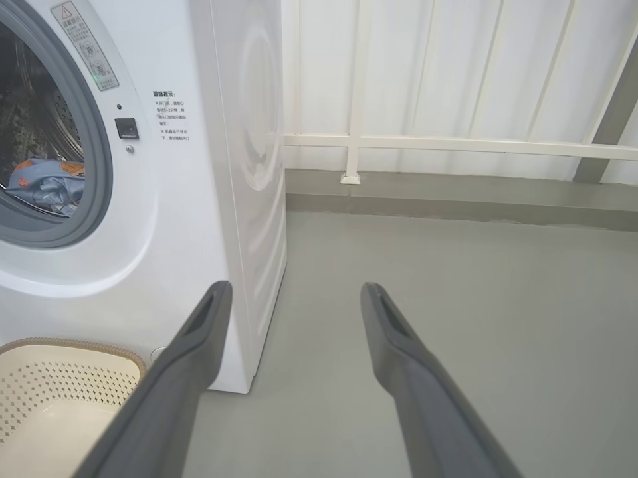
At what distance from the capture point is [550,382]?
641 mm

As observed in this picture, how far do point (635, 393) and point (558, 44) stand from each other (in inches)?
41.13

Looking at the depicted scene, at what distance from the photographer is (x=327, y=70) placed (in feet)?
4.083

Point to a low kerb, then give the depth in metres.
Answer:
(492,198), 1.235 metres

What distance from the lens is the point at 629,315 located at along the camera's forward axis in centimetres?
82.1

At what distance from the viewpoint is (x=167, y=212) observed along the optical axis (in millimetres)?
380

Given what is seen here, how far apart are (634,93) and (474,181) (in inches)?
21.04

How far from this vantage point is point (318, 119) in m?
1.330

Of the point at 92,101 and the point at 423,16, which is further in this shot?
the point at 423,16

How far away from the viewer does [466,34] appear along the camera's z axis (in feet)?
3.778

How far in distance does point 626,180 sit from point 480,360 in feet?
3.859

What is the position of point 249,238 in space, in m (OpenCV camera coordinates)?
(-0.114, -0.001, 0.518)

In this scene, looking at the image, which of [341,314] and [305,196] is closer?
[341,314]

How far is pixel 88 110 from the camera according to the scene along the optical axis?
344mm

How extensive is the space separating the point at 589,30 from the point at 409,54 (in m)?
0.534

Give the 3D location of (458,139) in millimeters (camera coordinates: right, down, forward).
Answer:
(508, -369, 1290)

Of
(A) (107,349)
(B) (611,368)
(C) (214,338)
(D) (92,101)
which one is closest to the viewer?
(C) (214,338)

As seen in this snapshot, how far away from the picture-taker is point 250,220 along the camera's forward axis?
1.711ft
